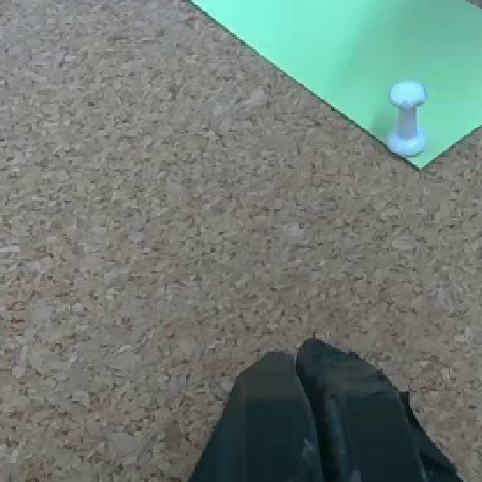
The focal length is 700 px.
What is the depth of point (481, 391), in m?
0.107
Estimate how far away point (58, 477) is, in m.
0.099
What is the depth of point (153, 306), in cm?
11.4
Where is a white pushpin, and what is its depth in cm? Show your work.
Position in the image: (408, 94)
Edge pixels: (407, 81), (407, 155)
Span in the image = 155 − 81 = 74 px
Physical span ≈ 1.4 cm
Distance from the camera = focal length × physical span / span in the image = 700 × 1.4 / 74 = 13.2 cm
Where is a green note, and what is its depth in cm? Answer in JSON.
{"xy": [335, 11], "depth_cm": 16.0}
